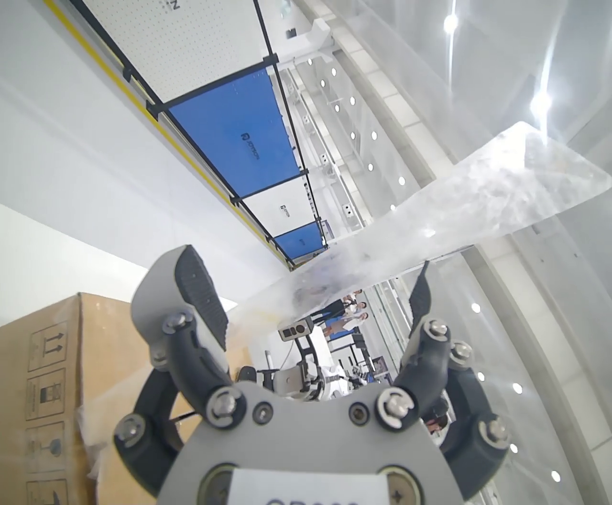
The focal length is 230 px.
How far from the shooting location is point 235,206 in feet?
10.781

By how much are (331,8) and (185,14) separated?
6.976 m

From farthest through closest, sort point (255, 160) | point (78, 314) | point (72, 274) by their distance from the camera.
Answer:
point (255, 160) → point (72, 274) → point (78, 314)

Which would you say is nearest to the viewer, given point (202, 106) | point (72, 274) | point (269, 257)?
point (72, 274)

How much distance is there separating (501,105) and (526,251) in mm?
2957

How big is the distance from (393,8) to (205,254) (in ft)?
22.002

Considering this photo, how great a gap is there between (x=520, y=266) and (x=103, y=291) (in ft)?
21.043

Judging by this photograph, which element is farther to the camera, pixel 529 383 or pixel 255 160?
pixel 529 383

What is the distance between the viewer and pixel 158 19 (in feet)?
4.578

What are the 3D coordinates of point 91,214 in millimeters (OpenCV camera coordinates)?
(-1089, -188, 1069)

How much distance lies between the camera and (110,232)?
1142mm

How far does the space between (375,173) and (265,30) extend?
5.658 m

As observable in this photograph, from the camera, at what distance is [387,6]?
15.722ft

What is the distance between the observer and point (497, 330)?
4.969 m

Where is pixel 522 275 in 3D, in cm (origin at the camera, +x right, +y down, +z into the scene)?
(439.1, 48.7, 455.4)

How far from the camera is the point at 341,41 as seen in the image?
575.4 cm

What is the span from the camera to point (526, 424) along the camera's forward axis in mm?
4141

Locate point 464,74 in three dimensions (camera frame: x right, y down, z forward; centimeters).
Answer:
(308.1, -362.3, 434.7)

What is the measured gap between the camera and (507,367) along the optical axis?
15.232 feet

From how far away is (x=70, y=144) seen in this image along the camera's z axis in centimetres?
106.0

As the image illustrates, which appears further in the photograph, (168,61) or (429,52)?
(429,52)

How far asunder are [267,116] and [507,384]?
658.3 cm
